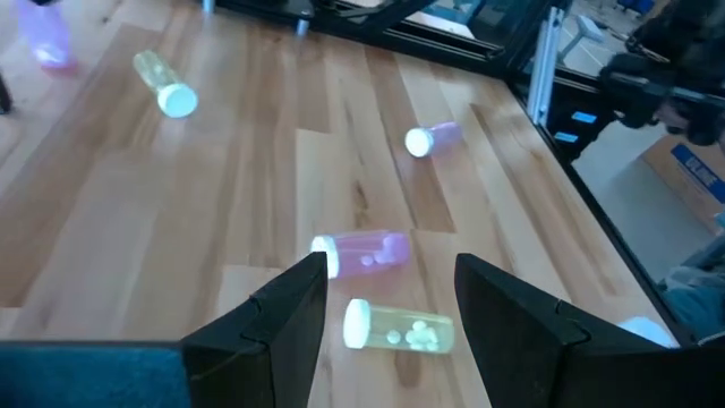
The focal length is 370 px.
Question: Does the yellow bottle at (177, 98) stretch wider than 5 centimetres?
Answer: No

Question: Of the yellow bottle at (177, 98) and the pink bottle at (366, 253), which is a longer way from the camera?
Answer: The yellow bottle

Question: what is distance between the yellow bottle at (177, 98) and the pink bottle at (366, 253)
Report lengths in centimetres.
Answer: 18.7 centimetres

